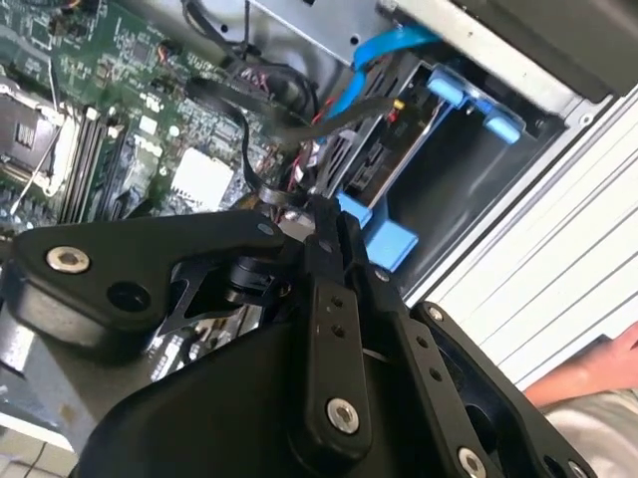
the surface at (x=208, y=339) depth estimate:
41.2cm
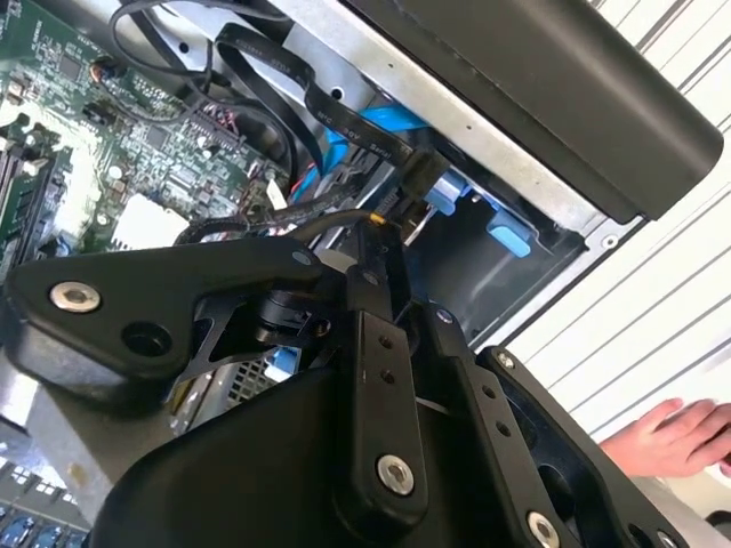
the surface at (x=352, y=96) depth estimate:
19.1cm
